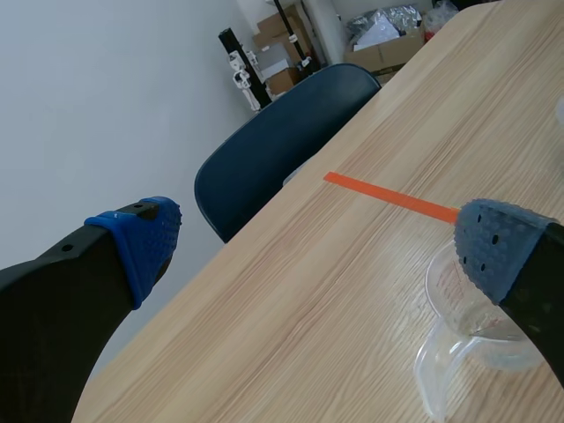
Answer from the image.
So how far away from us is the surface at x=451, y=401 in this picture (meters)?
~0.285 meters
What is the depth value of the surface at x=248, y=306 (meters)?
~0.458 meters
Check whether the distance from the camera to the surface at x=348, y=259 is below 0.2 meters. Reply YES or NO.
NO
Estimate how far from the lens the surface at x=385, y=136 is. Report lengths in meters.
~0.571 meters
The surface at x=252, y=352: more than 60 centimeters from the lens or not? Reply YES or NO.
NO
